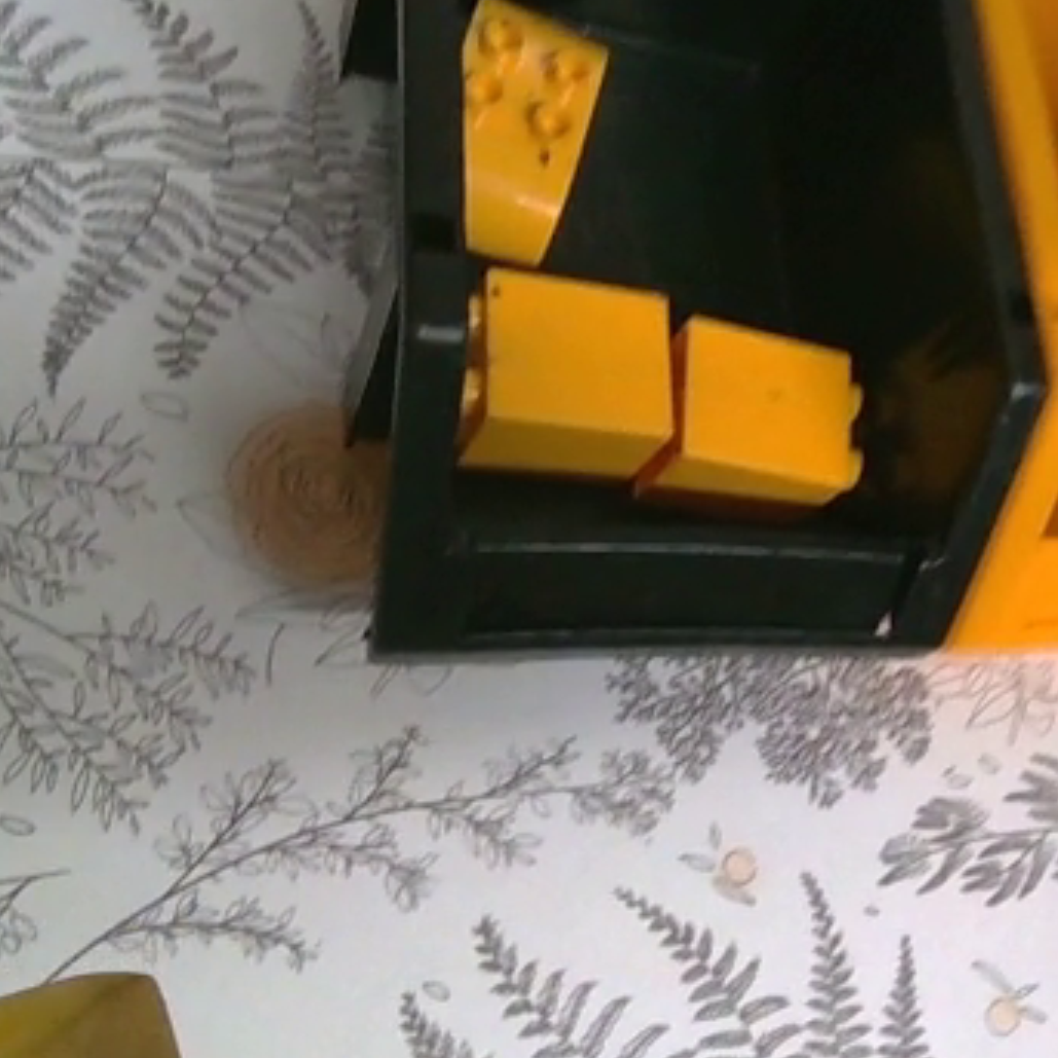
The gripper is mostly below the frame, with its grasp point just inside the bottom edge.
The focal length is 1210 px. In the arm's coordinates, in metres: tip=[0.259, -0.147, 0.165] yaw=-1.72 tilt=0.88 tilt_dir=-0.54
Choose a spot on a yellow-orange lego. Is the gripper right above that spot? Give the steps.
Yellow-orange lego: pixel (532, 78)
Where the gripper would land: (393, 1019)
Offset right in the picture ≈ 0.011 m
Offset up in the picture ≈ 0.199 m
Picture right, in the arm's axes = (cos(yaw), sin(yaw)) = (cos(-1.72), sin(-1.72)) = (-0.149, -0.989)
Picture up, in the arm's axes = (-sin(yaw), cos(yaw)) = (0.989, -0.149)
Move = offset right × picture right + offset up × picture up = 0.011 × (-0.149, -0.989) + 0.199 × (0.989, -0.149) = (0.195, -0.041) m
Target = tip + move = (0.259, -0.147) + (0.195, -0.041) = (0.454, -0.188) m
Distance to move = √(0.195² + (-0.041)²) = 0.199 m
Lined up (within 0.02 m)? 0.199 ≥ 0.02, so no
